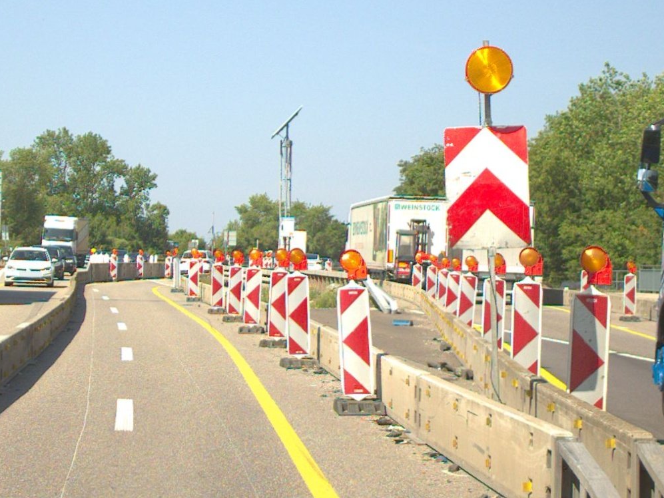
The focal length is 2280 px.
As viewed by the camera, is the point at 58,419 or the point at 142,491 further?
the point at 58,419

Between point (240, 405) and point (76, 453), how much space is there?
5.49 metres

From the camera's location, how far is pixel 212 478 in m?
15.2

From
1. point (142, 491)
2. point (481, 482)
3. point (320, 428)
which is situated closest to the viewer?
point (142, 491)

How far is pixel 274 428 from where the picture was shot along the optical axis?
64.3ft

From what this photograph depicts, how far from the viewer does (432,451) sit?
57.4 ft

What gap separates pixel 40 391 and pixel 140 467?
8.29 m

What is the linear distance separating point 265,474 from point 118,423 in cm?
455

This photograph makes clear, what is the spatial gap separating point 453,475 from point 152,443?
10.1 ft

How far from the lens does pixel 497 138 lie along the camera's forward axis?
16.6m

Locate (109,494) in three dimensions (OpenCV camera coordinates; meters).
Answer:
(-1.40, 1.53, 14.28)

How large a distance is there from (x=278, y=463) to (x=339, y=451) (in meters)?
0.93

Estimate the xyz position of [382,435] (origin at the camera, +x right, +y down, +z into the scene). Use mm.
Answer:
(419, 1533, 18952)

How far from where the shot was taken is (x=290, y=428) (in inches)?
771

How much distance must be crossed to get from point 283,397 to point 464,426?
7.34m

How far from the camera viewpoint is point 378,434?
19.2 meters

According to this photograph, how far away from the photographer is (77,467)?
15793 millimetres

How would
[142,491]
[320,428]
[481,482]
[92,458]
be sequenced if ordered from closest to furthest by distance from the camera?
[142,491]
[481,482]
[92,458]
[320,428]

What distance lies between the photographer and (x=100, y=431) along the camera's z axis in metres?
18.9

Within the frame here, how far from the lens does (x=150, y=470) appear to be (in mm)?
15768

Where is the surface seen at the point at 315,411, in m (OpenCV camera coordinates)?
(-0.15, 1.52, 21.53)

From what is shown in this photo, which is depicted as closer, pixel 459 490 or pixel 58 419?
pixel 459 490

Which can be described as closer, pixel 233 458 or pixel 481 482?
pixel 481 482
